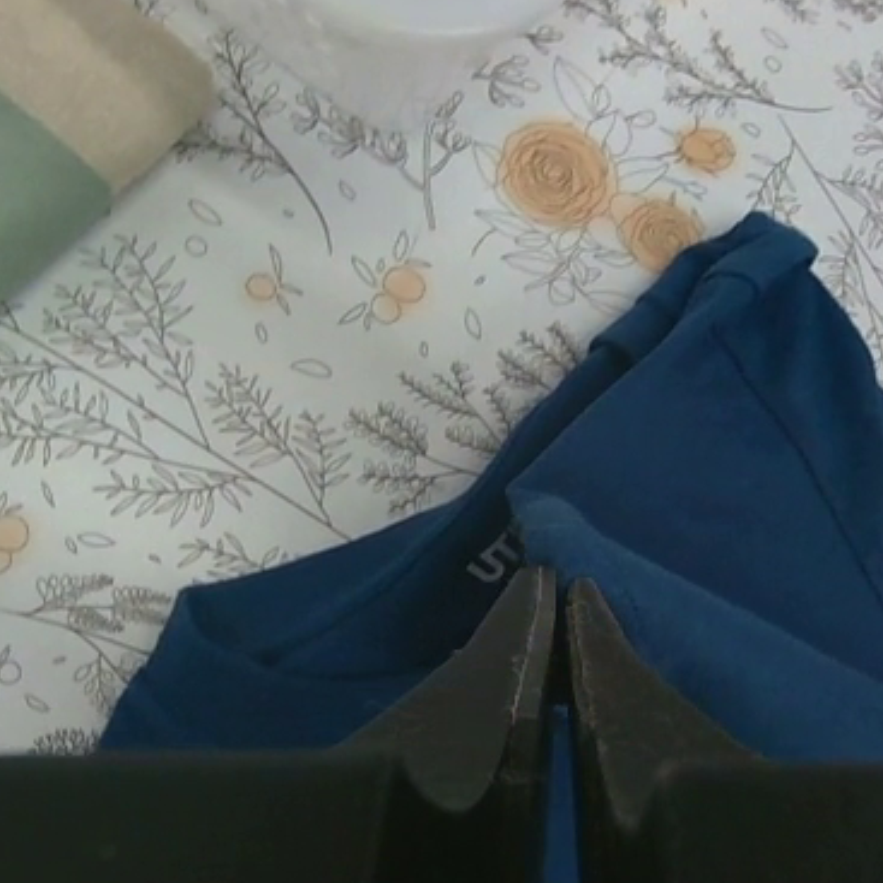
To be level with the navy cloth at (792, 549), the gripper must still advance 88 mm.
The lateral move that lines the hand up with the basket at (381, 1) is 37 mm left.
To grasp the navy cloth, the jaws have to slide right.
